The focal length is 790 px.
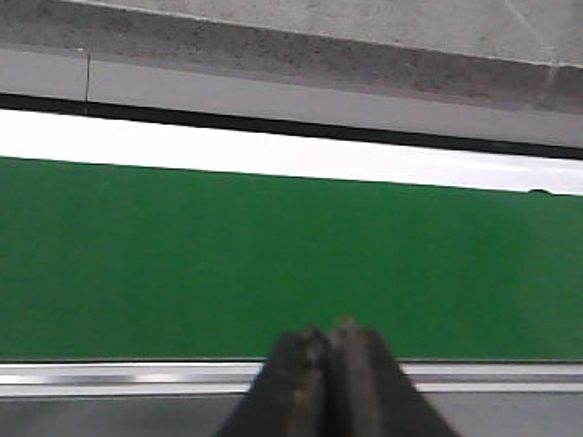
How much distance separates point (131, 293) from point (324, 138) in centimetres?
31.6

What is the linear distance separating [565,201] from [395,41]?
7.52 inches

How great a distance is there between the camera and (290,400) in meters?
0.095

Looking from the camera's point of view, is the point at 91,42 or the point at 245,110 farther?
the point at 245,110

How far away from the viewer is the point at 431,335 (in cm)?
40.3

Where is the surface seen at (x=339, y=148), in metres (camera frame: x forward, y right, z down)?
(0.659, 0.040, -0.059)

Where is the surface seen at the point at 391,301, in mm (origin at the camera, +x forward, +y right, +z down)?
(417, 52, 44)

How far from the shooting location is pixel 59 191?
1.437ft

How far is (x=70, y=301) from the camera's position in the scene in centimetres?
37.6

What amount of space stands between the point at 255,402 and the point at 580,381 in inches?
14.13

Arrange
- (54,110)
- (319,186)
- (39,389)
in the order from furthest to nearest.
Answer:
(54,110) > (319,186) > (39,389)

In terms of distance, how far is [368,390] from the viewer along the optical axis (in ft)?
0.316

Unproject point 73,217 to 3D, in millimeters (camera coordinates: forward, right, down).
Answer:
(423, -114, -1)

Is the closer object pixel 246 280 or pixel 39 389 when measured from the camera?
pixel 39 389

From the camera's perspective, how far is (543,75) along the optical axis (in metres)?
0.653

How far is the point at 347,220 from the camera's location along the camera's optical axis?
0.465 meters

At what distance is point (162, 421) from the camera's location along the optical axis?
0.419 m

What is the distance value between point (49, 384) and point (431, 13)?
1.564 feet

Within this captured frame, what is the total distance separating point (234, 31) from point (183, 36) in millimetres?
37

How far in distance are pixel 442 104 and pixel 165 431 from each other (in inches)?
15.00

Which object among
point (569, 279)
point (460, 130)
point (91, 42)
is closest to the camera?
point (569, 279)

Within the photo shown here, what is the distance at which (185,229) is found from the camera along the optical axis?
1.422ft

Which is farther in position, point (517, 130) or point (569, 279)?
point (517, 130)
